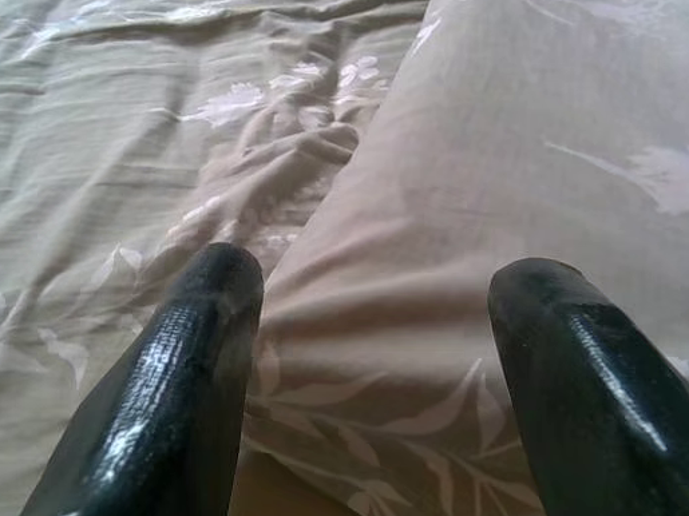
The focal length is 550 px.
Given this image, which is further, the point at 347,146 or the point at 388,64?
the point at 388,64

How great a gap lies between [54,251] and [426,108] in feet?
0.879

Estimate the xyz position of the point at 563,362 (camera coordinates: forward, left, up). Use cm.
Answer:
(7.3, -3.0, -1.4)

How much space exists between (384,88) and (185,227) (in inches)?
9.23

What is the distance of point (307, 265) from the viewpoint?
0.240m

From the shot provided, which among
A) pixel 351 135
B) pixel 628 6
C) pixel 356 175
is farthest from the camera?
pixel 351 135

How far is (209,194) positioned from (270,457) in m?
0.203

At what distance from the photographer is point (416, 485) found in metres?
0.235

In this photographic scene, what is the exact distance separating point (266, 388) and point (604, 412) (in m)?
0.194

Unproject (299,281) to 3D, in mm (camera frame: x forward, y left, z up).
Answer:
(233, 19, -10)

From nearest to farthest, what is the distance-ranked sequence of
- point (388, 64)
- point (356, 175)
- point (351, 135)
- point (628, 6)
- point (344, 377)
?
point (344, 377), point (356, 175), point (628, 6), point (351, 135), point (388, 64)

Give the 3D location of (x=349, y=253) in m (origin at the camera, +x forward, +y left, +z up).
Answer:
(0.240, -0.003, 0.002)

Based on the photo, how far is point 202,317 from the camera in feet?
0.235

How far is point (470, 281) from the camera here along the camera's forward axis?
0.226 m

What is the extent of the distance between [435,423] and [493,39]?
27.0 cm

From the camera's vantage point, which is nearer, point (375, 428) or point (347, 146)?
point (375, 428)

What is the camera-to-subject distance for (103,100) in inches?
18.76

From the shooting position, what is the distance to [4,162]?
425 millimetres

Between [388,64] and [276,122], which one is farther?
[388,64]

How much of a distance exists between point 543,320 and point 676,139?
0.862 feet

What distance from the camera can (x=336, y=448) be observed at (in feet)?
0.802

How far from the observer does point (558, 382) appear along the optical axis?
0.075 metres

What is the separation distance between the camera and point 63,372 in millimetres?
318
